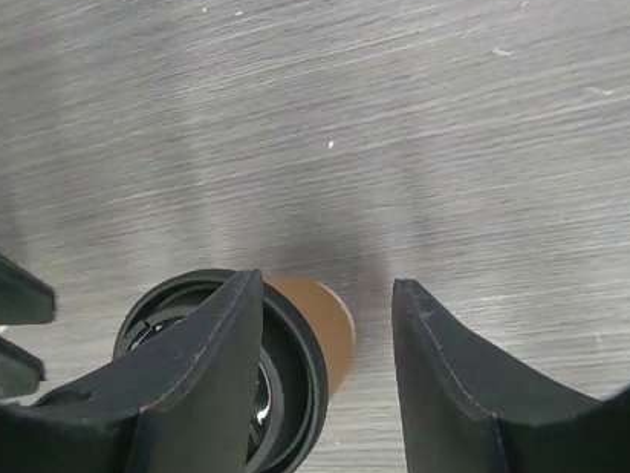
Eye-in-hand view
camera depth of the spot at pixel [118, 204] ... 35.8 centimeters
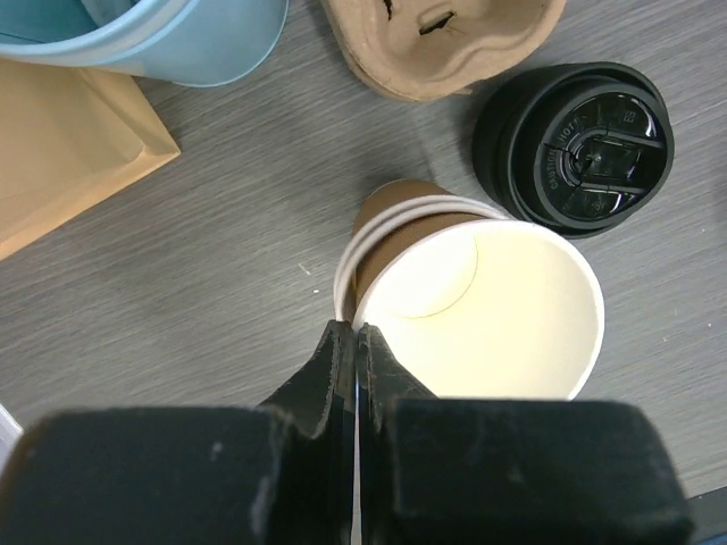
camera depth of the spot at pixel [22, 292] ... 29.2 centimeters
